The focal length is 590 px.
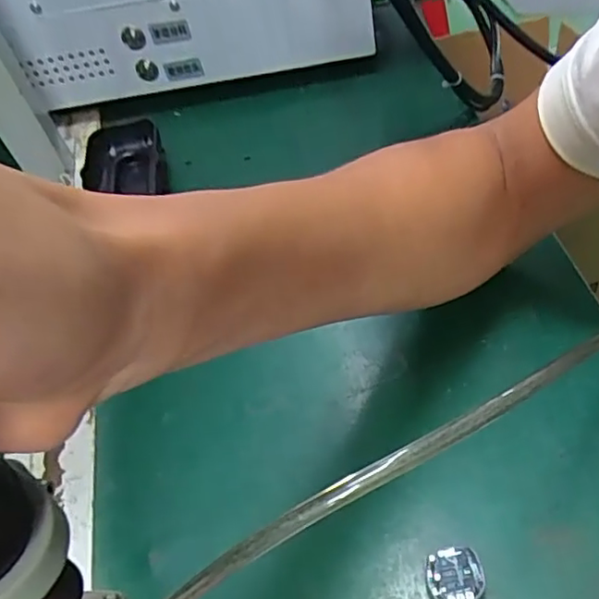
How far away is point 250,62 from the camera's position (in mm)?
536

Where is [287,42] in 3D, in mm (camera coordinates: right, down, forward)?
(-4, -207, 534)

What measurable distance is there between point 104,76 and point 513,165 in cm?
38.3

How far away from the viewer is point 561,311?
13.05 inches

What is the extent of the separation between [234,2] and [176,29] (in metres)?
0.050

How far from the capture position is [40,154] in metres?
0.503

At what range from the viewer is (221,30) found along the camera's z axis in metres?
0.513

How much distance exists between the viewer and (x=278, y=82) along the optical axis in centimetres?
54.5

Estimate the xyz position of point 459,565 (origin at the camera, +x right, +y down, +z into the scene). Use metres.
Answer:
(0.070, 0.116, 0.237)

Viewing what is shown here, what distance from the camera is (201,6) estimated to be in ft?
1.647

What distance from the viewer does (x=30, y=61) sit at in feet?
1.746

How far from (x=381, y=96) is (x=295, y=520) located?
47.4cm

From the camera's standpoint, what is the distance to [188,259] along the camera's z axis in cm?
13.6

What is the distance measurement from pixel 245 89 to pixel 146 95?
0.269ft

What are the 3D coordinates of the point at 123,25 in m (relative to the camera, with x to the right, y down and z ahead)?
(-0.126, -0.201, 0.511)

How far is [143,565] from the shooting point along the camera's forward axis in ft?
0.920
